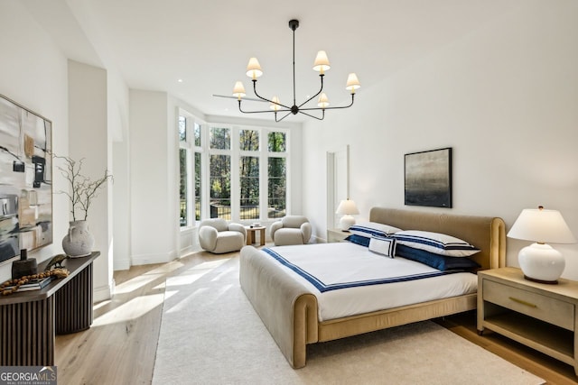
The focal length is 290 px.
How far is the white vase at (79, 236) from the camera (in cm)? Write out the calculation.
Edges: (77, 220), (77, 257)
Physical size ≈ 35.2 cm
Apparent size = 257 - 220 = 37 px
Depth = focal length × physical size / apparent size = 290 × 35.2 / 37 = 275.9 cm
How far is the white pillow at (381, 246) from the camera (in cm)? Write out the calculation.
Edges: (368, 244), (395, 248)
Physical size ≈ 32.2 cm
Apparent size = √((395 - 368)² + (248 - 244)²) = 27 px
Depth = focal length × physical size / apparent size = 290 × 32.2 / 27 = 345.9 cm
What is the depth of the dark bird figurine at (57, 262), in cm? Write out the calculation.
Edges: (44, 269), (66, 256)
Physical size ≈ 21.7 cm
Apparent size = √((66 - 44)² + (269 - 256)²) = 26 px
Depth = focal length × physical size / apparent size = 290 × 21.7 / 26 = 242.0 cm
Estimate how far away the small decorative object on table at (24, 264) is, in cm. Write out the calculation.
Edges: (21, 249), (21, 277)
Physical size ≈ 20.4 cm
Apparent size = 277 - 249 = 28 px
Depth = focal length × physical size / apparent size = 290 × 20.4 / 28 = 211.3 cm
